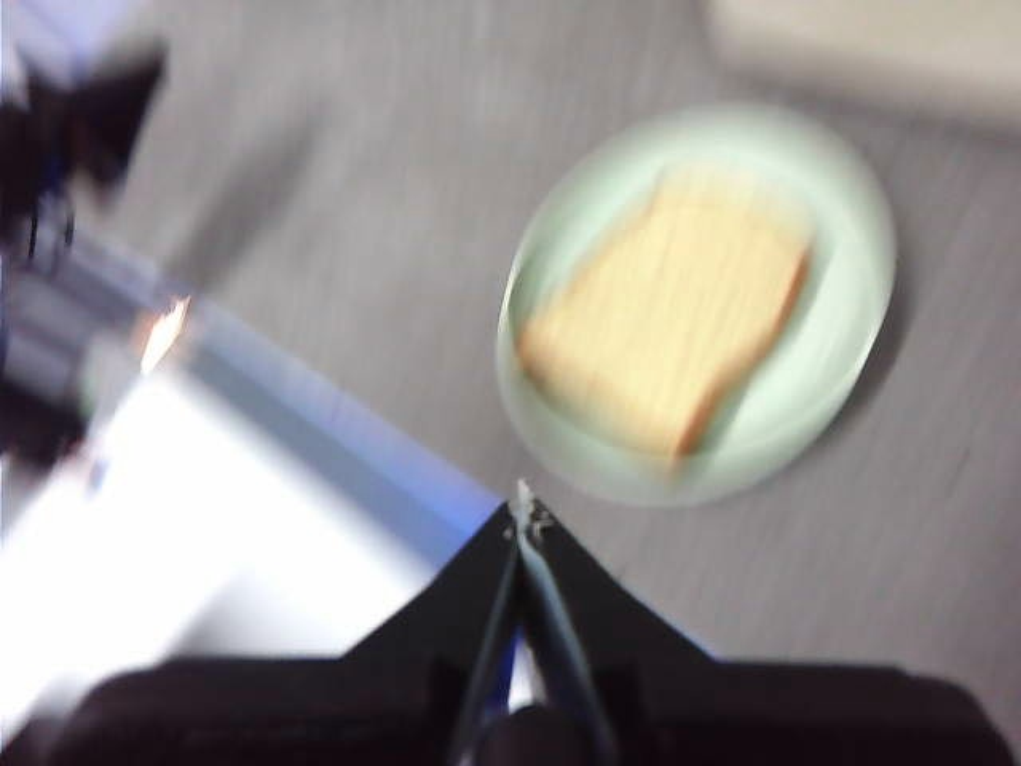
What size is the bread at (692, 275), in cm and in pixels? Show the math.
Physical size ≈ 15.9 cm
Edge pixels: (582, 420), (759, 188)
Apparent size = √((759 − 582)² + (420 − 188)²) = 292 px
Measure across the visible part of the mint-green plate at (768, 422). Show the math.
Physical size ≈ 24.6 cm
Edge pixels: (605, 497), (778, 109)
Apparent size = √((778 − 605)² + (497 − 109)²) = 425 px
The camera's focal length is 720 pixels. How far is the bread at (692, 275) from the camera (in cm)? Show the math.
Depth = focal length × physical size ÷ apparent size = 720 × 15.9 ÷ 292 = 39.2 cm
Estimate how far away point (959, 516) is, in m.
0.311
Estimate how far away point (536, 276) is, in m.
0.429
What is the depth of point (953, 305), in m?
0.345
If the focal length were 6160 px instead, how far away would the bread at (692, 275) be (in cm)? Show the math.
Depth = focal length × physical size ÷ apparent size = 6160 × 15.9 ÷ 292 = 335.4 cm
